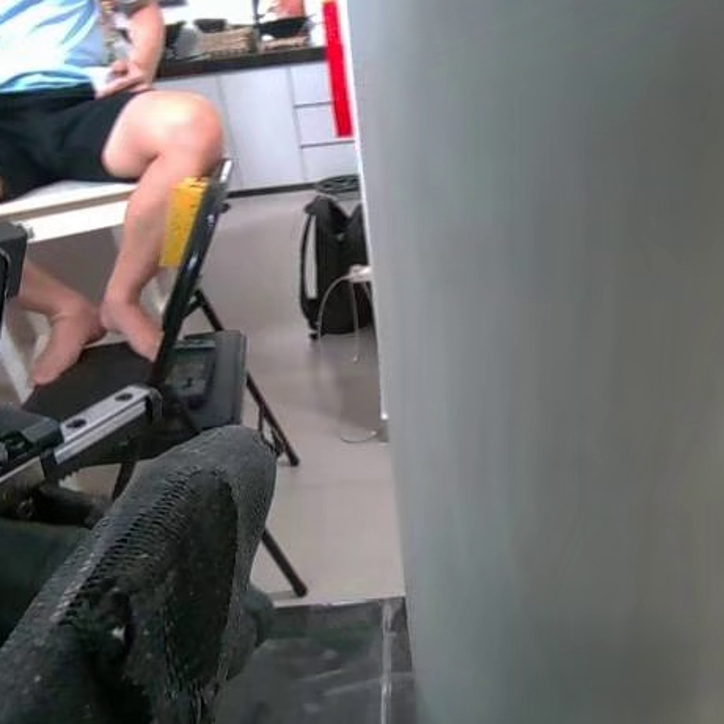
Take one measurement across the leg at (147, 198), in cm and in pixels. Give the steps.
Actual size ≈ 37.9 cm
Edge pixels: (106, 326), (181, 93)
Apparent size = √((181 − 106)² + (326 − 93)²) = 245 px
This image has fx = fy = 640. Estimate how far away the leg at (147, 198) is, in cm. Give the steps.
Distance = focal length × actual size / apparent size = 640 × 37.9 / 245 = 99.0 cm
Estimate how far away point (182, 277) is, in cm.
86.1
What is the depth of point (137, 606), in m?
0.061
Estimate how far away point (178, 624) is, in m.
0.066
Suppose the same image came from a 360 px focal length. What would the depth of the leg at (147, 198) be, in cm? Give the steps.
Distance = focal length × actual size / apparent size = 360 × 37.9 / 245 = 55.7 cm
